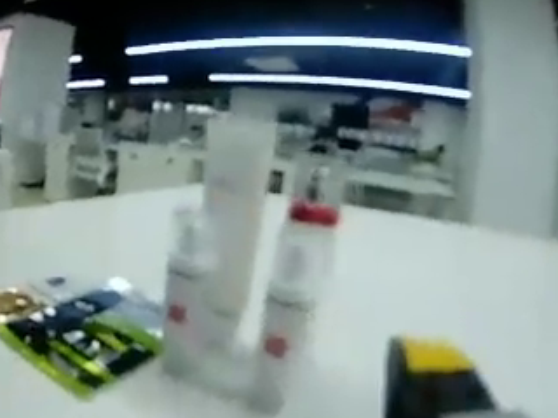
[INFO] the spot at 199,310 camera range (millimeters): 235
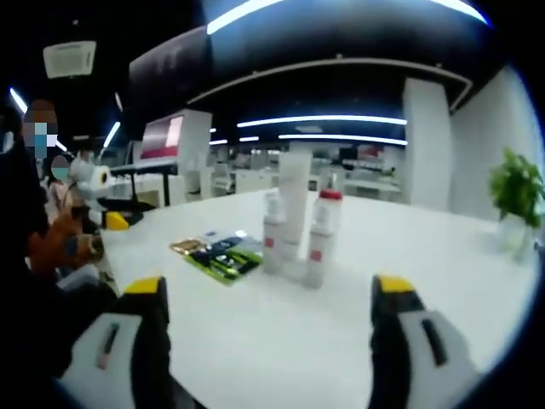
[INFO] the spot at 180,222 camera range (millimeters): 468
